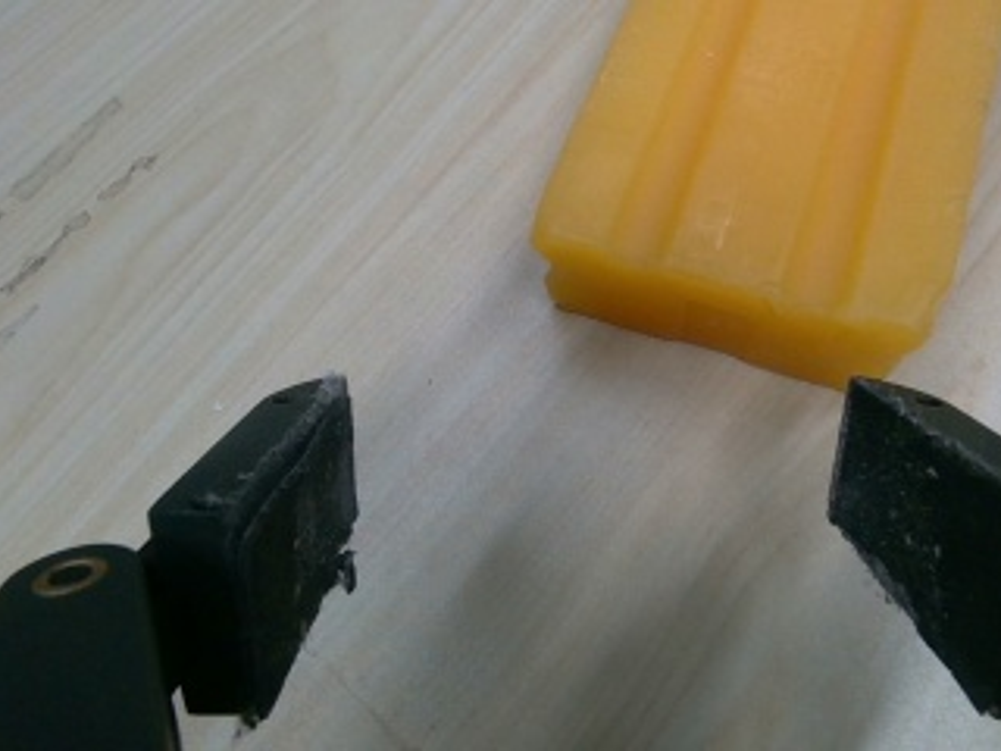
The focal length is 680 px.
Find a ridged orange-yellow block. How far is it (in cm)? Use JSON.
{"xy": [752, 211], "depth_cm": 11.8}
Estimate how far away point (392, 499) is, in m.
0.14
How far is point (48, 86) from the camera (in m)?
0.20
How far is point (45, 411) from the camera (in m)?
0.16
